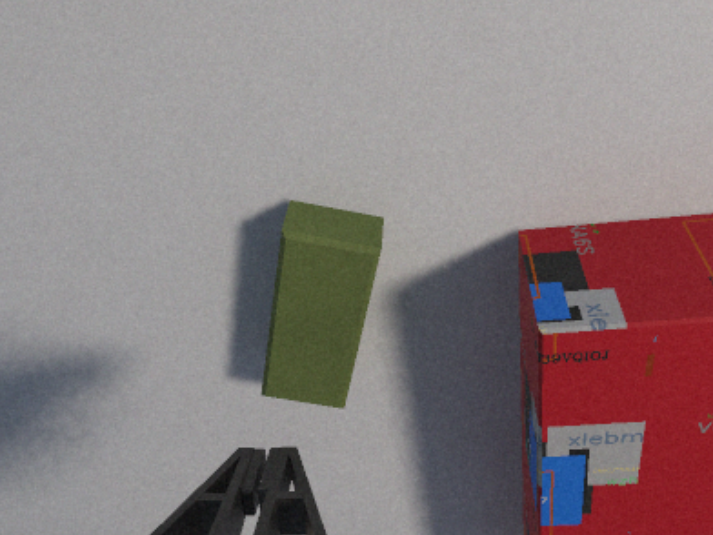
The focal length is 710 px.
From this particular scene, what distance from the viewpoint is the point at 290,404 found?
0.744 feet

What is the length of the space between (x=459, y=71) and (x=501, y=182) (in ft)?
0.100

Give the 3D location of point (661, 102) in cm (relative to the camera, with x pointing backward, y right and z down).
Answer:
(-16.0, 7.0, -3.8)

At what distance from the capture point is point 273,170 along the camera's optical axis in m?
0.178

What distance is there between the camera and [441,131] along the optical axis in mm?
168

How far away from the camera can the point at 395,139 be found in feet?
0.559

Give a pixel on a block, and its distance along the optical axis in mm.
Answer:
(321, 302), 180 mm

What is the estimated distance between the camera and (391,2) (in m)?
0.152

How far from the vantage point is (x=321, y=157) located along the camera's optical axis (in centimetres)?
17.5

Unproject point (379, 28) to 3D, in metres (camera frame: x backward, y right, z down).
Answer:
(-0.156, 0.005, -0.052)

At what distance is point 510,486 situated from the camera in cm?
24.4

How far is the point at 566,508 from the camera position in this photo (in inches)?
7.24
